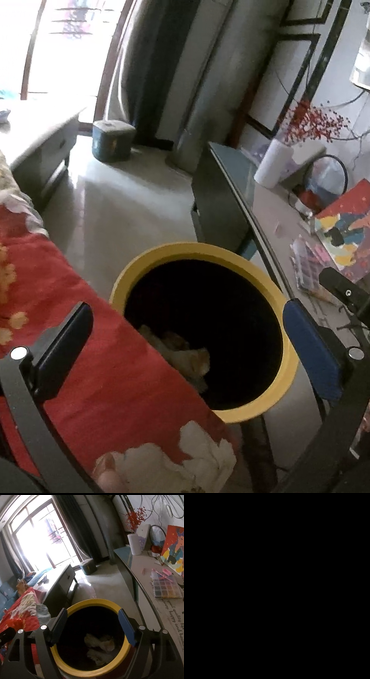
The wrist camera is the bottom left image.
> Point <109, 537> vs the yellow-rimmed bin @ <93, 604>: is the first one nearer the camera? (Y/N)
N
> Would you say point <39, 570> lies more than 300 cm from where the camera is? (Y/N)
N
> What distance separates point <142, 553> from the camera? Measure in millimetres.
644 mm
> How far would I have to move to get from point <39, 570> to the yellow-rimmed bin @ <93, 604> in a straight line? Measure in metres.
2.506 m
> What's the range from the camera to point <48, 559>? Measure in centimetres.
213.6 cm
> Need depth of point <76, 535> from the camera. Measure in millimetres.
1498 mm
